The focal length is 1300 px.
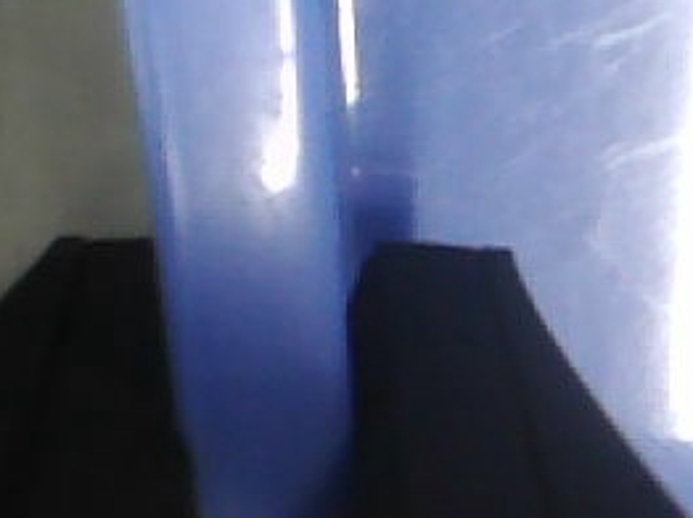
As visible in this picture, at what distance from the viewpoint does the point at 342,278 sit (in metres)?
0.096

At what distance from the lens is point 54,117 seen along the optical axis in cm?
100.0

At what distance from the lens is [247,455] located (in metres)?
0.094

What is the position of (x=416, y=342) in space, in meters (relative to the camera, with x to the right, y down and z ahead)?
(0.005, 0.006, 0.097)

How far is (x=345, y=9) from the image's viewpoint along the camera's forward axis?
0.141m

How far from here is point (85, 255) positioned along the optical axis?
0.107 metres

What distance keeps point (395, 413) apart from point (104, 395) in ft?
0.066

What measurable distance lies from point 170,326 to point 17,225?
3.131ft

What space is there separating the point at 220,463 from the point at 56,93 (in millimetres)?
936

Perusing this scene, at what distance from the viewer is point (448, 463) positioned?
0.084m

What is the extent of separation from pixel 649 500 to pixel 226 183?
0.109 feet

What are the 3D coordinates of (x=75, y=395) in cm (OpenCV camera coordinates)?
(-1.8, 0.9, 9.0)

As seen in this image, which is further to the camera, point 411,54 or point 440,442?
point 411,54

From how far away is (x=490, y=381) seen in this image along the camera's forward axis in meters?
0.093

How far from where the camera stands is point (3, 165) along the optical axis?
1001 mm

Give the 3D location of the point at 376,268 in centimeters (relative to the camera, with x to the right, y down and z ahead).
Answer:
(0.2, 0.1, 10.8)

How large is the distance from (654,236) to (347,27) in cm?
4.6

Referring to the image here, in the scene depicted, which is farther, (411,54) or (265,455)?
(411,54)

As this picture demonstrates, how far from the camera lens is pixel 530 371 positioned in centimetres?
9.6

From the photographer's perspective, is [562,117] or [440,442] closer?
[440,442]

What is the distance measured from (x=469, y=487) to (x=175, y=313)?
0.079 feet
